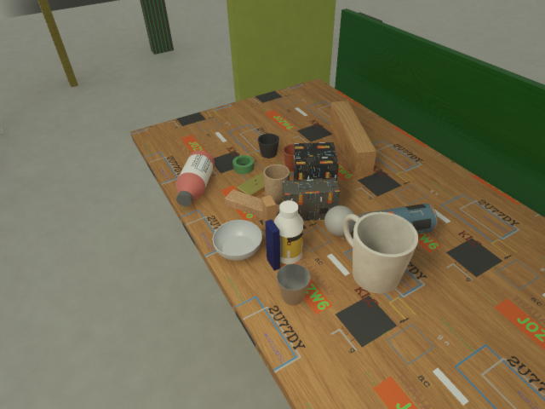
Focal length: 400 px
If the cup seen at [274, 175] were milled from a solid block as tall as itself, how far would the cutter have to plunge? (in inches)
About 2.7 inches.
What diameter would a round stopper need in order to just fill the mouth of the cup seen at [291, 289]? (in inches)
About 1.9 inches.
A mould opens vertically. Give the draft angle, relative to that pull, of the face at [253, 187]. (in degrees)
About 89 deg.
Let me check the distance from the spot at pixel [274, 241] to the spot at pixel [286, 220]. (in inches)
About 1.5 inches.
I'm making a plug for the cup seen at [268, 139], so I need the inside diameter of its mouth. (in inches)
About 1.8 inches.
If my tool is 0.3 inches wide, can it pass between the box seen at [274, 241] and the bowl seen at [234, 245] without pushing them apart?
Yes.
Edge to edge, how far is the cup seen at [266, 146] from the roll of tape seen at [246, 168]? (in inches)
About 1.3 inches.
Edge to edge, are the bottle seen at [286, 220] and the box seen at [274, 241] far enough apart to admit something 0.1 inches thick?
Yes.
